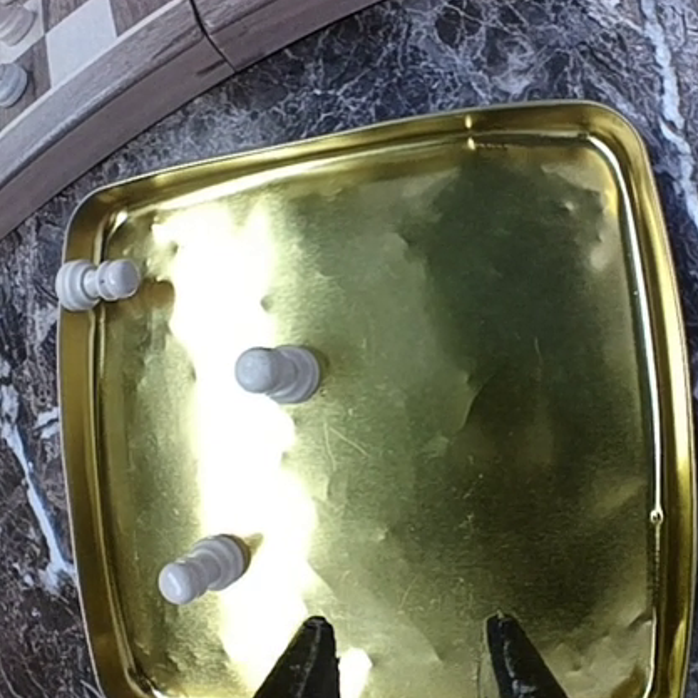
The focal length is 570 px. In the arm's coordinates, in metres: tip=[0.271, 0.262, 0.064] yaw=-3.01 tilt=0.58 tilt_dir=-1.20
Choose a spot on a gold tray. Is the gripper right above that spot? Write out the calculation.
Gold tray: at (486, 457)
Where the gripper would land: (438, 570)
Error right in the image ≈ 0.012 m
Error up in the image ≈ 0.030 m
Image right, in the arm's axes = (cos(yaw), sin(yaw)) = (cos(-3.01), sin(-3.01)) = (-0.991, -0.131)
Image up, in the arm's axes = (-sin(yaw), cos(yaw)) = (0.131, -0.991)
Move = error right * image right + error up * image up = 0.012 * (-0.991, -0.131) + 0.030 * (0.131, -0.991) = (-0.008, -0.031) m
Target = tip + move = (0.271, 0.262) + (-0.008, -0.031) = (0.263, 0.231) m
Length of the move = sqrt((-0.008)^2 + (-0.031)^2) = 0.032 m
Lined up (within 0.02 m)? 0.032 >= 0.02, so no
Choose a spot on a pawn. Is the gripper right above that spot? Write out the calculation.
Pawn: at (84, 283)
Where the gripper would land: (438, 570)
Error right in the image ≈ -0.105 m
Error up in the image ≈ 0.080 m
Image right, in the arm's axes = (cos(yaw), sin(yaw)) = (cos(-3.01), sin(-3.01)) = (-0.991, -0.131)
Image up, in the arm's axes = (-sin(yaw), cos(yaw)) = (0.131, -0.991)
Move = error right * image right + error up * image up = -0.105 * (-0.991, -0.131) + 0.080 * (0.131, -0.991) = (0.115, -0.066) m
Target = tip + move = (0.271, 0.262) + (0.115, -0.066) = (0.386, 0.196) m
Length of the move = sqrt(0.115^2 + (-0.066)^2) = 0.133 m
Lined up (within 0.02 m)? 0.133 >= 0.02, so no
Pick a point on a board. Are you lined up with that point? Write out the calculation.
Board: at (141, 27)
Where the gripper would land: (438, 570)
Error right in the image ≈ -0.089 m
Error up in the image ≈ 0.162 m
Image right, in the arm's axes = (cos(yaw), sin(yaw)) = (cos(-3.01), sin(-3.01)) = (-0.991, -0.131)
Image up, in the arm's axes = (-sin(yaw), cos(yaw)) = (0.131, -0.991)
Move = error right * image right + error up * image up = -0.089 * (-0.991, -0.131) + 0.162 * (0.131, -0.991) = (0.109, -0.149) m
Target = tip + move = (0.271, 0.262) + (0.109, -0.149) = (0.380, 0.113) m
Length of the move = sqrt(0.109^2 + (-0.149)^2) = 0.185 m
Lined up (within 0.02 m)? 0.185 >= 0.02, so no
